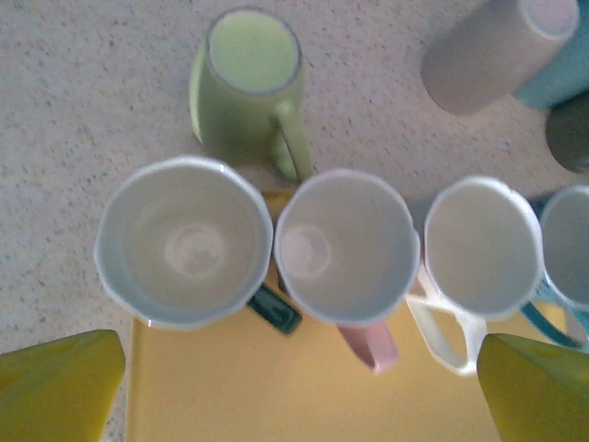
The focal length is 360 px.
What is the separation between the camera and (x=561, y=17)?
0.261 metres

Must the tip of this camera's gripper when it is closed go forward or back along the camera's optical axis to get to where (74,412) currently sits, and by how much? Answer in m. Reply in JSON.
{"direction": "back", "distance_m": 0.018}

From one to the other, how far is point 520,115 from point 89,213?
417 millimetres

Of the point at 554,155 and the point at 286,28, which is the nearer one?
the point at 286,28

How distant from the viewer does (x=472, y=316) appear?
20.3cm

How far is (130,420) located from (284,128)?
23.0 centimetres

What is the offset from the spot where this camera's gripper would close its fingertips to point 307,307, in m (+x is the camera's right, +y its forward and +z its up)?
(0.005, 0.088, -0.009)

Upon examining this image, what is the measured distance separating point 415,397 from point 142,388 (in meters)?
0.221

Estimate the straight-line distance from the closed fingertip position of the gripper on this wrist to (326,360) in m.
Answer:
0.215

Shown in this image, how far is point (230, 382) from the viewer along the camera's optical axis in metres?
0.273

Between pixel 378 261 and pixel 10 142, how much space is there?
28.1 cm

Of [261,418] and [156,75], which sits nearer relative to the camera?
[261,418]

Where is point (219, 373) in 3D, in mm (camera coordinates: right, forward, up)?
(-57, 273, -117)

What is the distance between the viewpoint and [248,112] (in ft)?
0.703

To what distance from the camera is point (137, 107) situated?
0.289 metres

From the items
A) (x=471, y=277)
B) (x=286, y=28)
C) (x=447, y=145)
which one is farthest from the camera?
(x=447, y=145)

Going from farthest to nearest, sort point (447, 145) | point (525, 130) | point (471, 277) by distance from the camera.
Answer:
point (525, 130), point (447, 145), point (471, 277)

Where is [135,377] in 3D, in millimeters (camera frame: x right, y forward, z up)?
(-115, 257, -113)

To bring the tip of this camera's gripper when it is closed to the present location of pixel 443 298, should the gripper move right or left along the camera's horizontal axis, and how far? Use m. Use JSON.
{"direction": "right", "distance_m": 0.082}

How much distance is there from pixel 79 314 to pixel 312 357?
0.180m

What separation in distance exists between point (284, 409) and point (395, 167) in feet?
0.746

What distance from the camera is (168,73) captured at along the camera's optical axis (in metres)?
0.298

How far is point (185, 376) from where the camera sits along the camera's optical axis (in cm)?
26.7

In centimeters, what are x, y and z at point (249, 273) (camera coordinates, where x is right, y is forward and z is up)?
(-2.3, 18.7, -2.7)

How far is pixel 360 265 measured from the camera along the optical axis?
235mm

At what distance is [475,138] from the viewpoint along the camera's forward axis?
1.163 ft

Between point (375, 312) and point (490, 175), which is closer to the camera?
point (375, 312)
